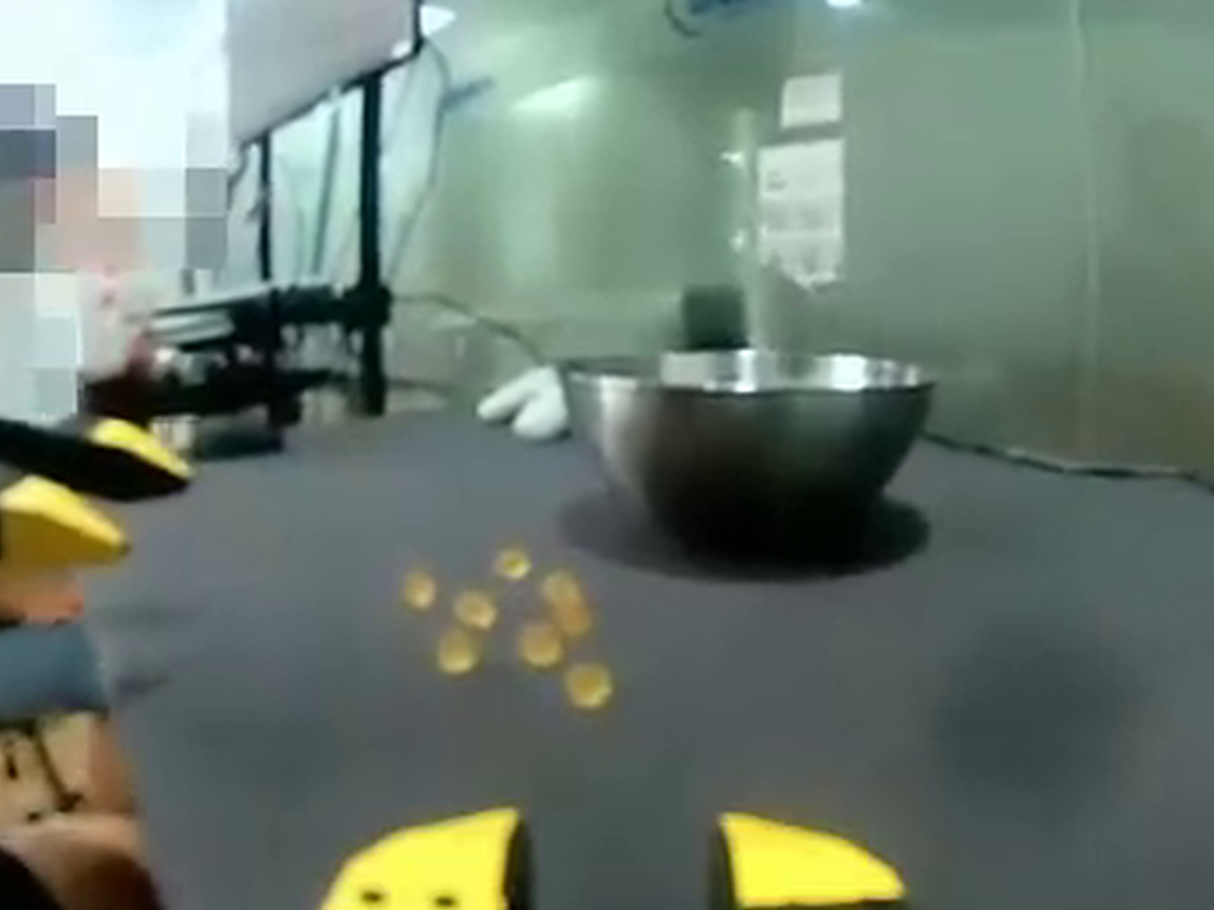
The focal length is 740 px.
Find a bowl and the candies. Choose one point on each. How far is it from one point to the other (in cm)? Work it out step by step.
Bowl: pixel (750, 446), depth ~ 30.6 cm
Candies: pixel (502, 617), depth ~ 29.8 cm
Offset in the image plane ~ 12.6 cm
Depth offset = 30.6 - 29.8 = 0.8 cm
Distance = sqrt(offset in the image plane**2 + depth offset**2) = sqrt(12.6**2 + 0.8**2) = 12.6 cm
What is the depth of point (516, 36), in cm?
108.7
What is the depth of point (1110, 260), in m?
0.539
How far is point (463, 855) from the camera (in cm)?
9.0
